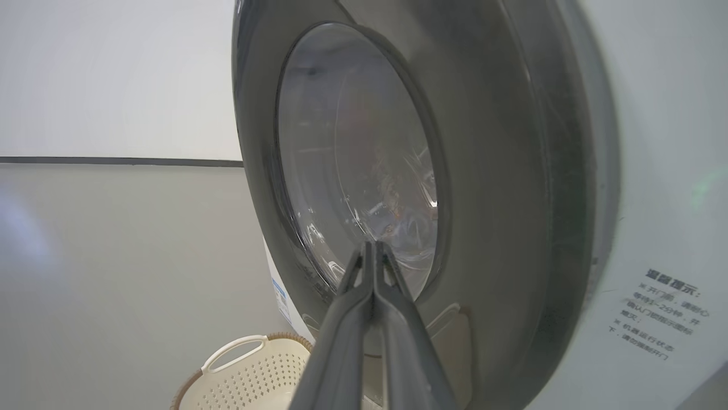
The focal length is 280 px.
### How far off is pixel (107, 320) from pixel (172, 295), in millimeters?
143 millimeters

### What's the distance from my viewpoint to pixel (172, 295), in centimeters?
73.7 centimeters

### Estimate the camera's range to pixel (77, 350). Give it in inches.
23.0 inches

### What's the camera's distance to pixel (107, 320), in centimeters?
65.6 centimeters

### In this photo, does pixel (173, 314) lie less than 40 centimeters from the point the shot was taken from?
No

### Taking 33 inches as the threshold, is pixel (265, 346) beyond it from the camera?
No

